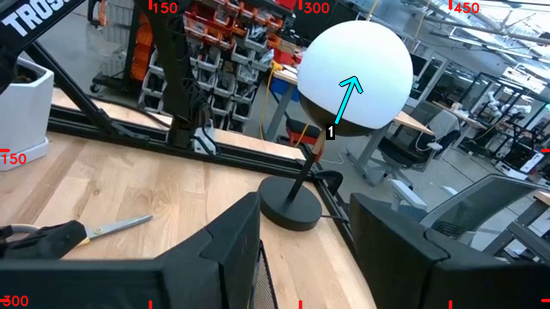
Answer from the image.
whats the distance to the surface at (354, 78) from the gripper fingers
About 36.8 centimetres.

